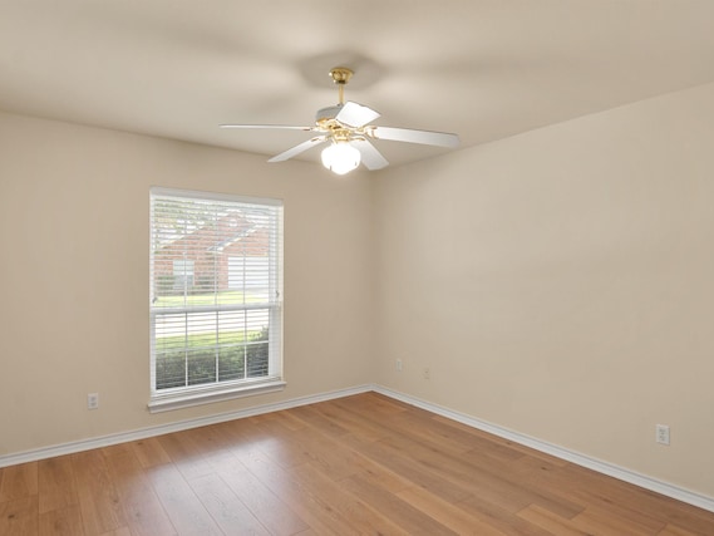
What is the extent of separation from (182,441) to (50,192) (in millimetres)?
2158

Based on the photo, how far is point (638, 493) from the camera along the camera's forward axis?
8.90ft

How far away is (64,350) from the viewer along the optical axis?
337cm

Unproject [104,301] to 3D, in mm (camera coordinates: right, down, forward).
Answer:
(-1990, 268, 3535)

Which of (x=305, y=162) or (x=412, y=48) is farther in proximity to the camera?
(x=305, y=162)

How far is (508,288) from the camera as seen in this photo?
144 inches

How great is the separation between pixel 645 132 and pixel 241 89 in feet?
8.49

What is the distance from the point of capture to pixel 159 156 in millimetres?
3741

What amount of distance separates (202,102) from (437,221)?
236 centimetres

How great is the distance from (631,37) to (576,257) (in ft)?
5.18

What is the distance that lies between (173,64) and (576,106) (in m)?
2.51

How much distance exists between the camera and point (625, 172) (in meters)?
2.91

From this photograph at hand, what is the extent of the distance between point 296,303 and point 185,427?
59.0 inches

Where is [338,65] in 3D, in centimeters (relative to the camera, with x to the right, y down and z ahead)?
(-10, -109, 237)

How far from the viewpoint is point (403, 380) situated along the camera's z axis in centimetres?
469

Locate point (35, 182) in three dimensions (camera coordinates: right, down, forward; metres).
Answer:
(-2.33, -0.62, 3.26)

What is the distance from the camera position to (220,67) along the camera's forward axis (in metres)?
2.42

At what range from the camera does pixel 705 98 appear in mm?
2553

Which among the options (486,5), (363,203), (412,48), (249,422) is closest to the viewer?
(486,5)

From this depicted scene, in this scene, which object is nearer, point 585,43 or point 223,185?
point 585,43

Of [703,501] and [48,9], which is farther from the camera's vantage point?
[703,501]

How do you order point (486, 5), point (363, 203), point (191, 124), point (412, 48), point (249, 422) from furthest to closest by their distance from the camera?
1. point (363, 203)
2. point (249, 422)
3. point (191, 124)
4. point (412, 48)
5. point (486, 5)

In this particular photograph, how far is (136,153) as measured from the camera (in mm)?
3637
